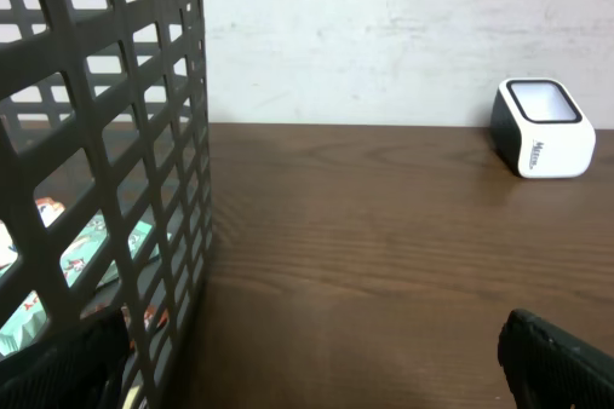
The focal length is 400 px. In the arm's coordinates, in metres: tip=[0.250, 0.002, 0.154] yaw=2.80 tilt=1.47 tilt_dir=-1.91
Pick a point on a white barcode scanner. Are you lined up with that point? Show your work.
White barcode scanner: pixel (544, 137)
Spot straight below the gripper: below the image
Error right in the image ≈ 0.263 m
Error up in the image ≈ 0.346 m
Image right, in the arm's axes = (cos(yaw), sin(yaw)) = (cos(2.80), sin(2.80)) = (-0.942, 0.335)
Image up, in the arm's axes = (-sin(yaw), cos(yaw)) = (-0.335, -0.942)
Move = error right * image right + error up * image up = 0.263 * (-0.942, 0.335) + 0.346 * (-0.335, -0.942) = (-0.364, -0.238) m
New position = tip + move = (0.250, 0.002) + (-0.364, -0.238) = (-0.114, -0.236) m
Length of the move = sqrt((-0.364)^2 + (-0.238)^2) = 0.435 m
Lined up (within 0.02 m)? 0.435 >= 0.02, so no
